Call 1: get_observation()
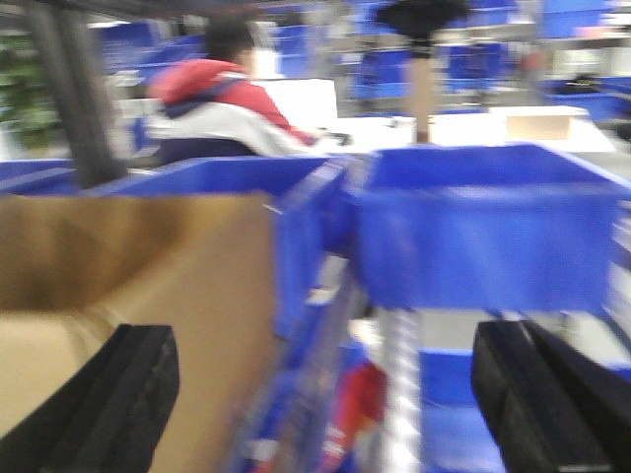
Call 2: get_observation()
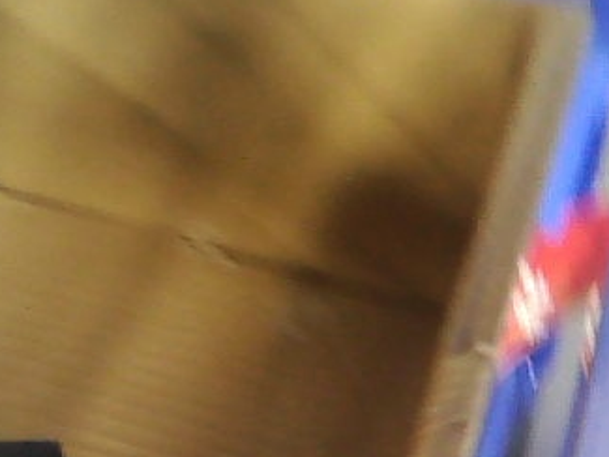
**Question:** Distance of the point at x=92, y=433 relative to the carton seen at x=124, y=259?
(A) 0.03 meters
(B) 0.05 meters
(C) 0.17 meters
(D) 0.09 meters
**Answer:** D

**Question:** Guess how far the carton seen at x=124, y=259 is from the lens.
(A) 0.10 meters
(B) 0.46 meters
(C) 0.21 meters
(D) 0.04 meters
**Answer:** B

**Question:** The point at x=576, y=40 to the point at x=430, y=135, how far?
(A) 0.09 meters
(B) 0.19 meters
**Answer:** A

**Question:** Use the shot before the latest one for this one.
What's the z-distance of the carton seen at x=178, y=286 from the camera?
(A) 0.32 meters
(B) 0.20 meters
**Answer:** A

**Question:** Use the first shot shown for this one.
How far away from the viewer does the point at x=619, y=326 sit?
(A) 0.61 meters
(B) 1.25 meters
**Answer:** A

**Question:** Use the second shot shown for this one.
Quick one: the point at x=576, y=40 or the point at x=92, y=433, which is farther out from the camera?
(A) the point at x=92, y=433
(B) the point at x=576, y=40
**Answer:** A

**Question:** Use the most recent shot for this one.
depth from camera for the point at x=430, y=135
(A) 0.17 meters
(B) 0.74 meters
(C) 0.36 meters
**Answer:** C

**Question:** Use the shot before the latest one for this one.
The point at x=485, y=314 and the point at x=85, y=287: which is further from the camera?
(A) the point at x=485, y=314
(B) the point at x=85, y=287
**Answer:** A

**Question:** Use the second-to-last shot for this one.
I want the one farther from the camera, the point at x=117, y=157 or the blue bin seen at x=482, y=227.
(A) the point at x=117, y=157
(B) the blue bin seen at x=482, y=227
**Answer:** A

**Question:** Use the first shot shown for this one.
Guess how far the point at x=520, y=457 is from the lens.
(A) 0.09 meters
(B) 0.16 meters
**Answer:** A

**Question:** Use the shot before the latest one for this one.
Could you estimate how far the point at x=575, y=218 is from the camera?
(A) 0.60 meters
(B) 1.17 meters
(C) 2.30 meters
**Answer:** A

